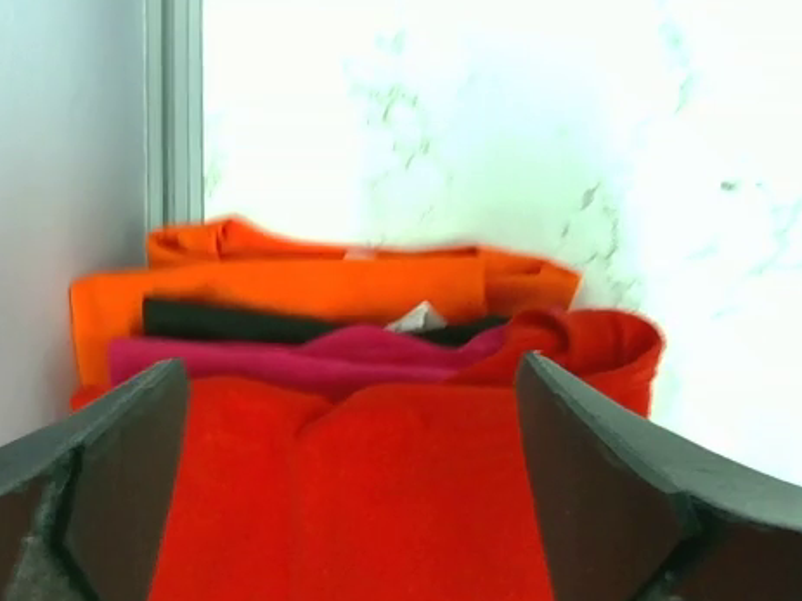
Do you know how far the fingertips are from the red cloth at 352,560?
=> The red cloth at 352,560 sits 17.3 cm from the gripper's fingertips.
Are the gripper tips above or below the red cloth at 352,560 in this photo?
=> In the photo, the gripper tips are above the red cloth at 352,560.
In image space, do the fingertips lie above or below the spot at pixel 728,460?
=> In the image, the fingertips are above the spot at pixel 728,460.
